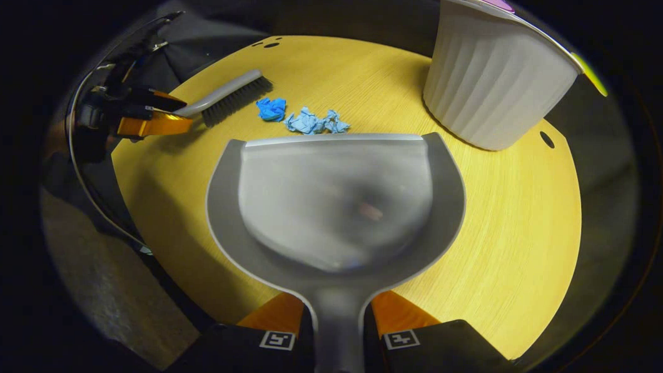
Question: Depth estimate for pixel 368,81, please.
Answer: 34.4 centimetres.

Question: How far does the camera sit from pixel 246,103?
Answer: 32.5 centimetres.

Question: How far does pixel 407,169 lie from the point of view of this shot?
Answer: 17.5 centimetres.

